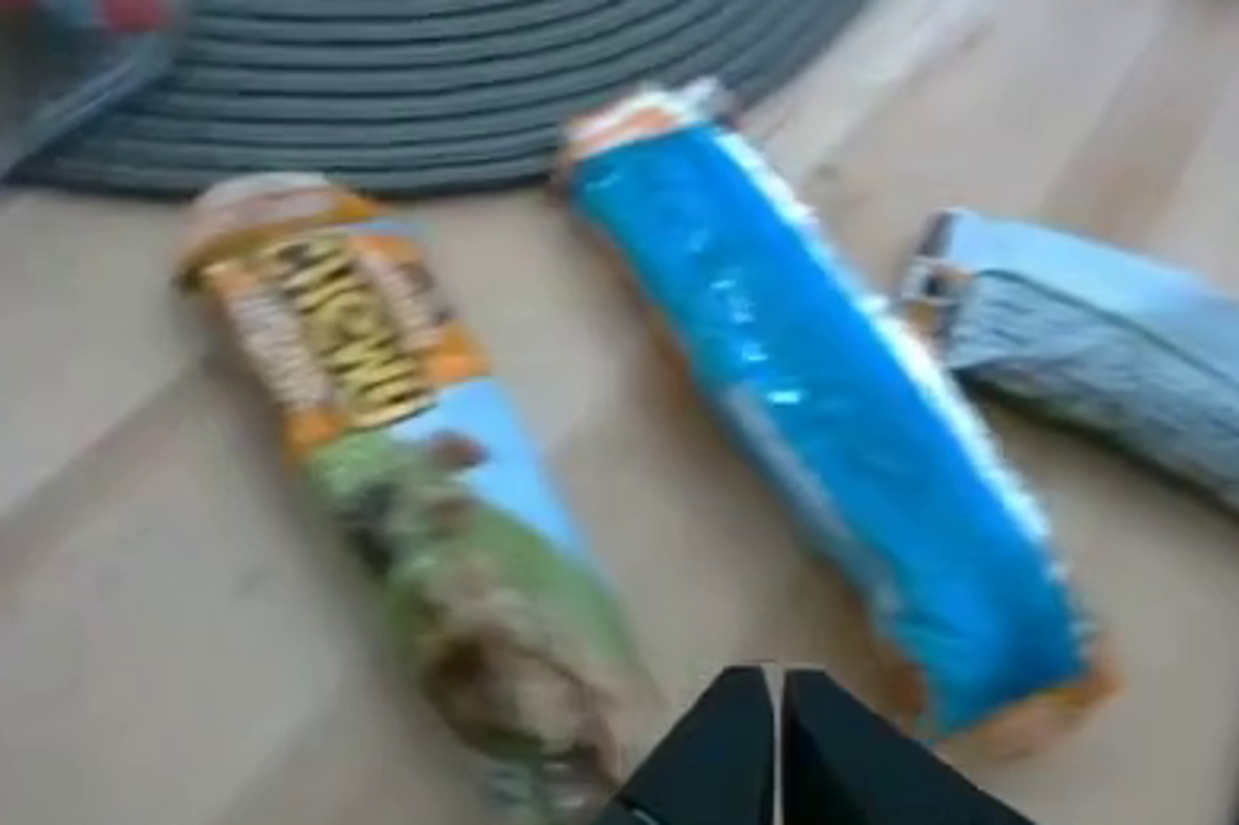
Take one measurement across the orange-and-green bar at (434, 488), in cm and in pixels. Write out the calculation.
Physical size ≈ 2.9 cm
Edge pixels: (347, 541), (528, 433)
Size in the image = sqrt((528 - 347)^2 + (541 - 433)^2) = 211 px
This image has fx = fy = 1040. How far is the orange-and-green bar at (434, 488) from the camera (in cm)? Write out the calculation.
Depth = focal length * physical size / size in the image = 1040 * 2.9 / 211 = 14.3 cm
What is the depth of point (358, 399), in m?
0.14
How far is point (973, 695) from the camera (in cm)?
16.2
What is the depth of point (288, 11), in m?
0.17
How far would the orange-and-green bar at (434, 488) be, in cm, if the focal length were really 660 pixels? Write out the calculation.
Depth = focal length * physical size / size in the image = 660 * 2.9 / 211 = 9.1 cm
